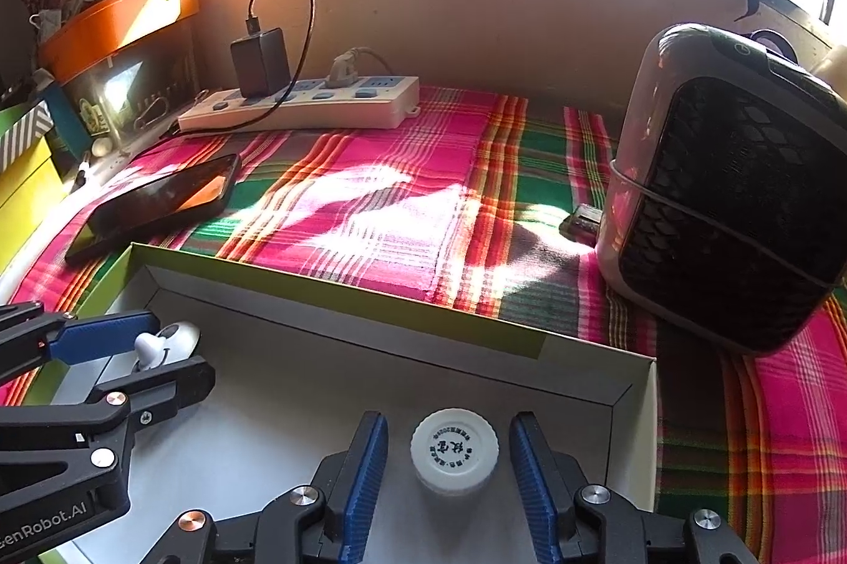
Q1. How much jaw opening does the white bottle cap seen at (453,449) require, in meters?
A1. From the image, the width of the white bottle cap seen at (453,449) is estimated at 0.026m.

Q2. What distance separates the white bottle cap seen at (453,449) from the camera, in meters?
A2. The camera sees the white bottle cap seen at (453,449) at a depth of 0.110m.

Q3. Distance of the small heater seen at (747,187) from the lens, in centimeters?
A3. From the viewpoint of this photo, the small heater seen at (747,187) is 9.8cm away.

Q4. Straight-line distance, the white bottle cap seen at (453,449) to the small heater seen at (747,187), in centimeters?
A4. The white bottle cap seen at (453,449) and the small heater seen at (747,187) sit about 13.5cm from each other.

